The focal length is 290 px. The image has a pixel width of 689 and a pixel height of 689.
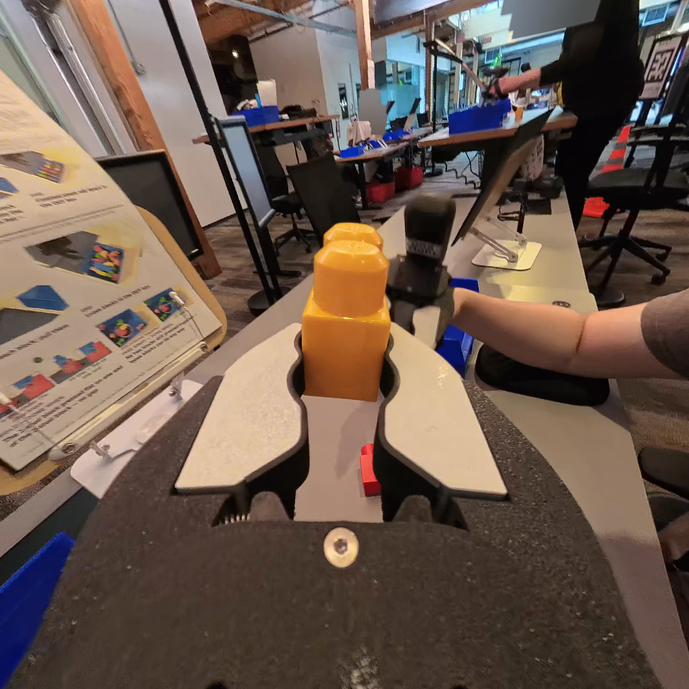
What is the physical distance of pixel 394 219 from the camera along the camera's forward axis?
1.462m

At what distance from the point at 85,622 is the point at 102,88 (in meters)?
5.254

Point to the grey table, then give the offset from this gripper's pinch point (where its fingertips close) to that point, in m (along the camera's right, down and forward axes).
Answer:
(552, 447), offset (0.280, 0.147, 0.245)

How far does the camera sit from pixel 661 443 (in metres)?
1.064

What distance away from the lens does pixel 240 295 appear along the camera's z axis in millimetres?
2638

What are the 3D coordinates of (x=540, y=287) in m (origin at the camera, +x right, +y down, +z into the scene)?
(0.479, -0.138, 0.705)

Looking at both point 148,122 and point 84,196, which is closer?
point 84,196

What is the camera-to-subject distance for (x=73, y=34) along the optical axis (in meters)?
3.039

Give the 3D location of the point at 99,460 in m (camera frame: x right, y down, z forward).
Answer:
(-0.396, 0.188, 0.468)

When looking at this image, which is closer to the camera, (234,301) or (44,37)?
(234,301)

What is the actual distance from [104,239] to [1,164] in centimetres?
11.1

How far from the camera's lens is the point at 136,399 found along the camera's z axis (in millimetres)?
369

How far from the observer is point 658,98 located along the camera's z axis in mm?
1819

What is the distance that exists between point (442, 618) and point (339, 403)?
465 mm

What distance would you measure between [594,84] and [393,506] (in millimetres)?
2100

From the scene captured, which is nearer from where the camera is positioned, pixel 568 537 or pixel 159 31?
pixel 568 537

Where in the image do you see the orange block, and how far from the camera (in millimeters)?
(345,335), 105 millimeters

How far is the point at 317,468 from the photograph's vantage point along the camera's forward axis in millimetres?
409

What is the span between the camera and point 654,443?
1.068m
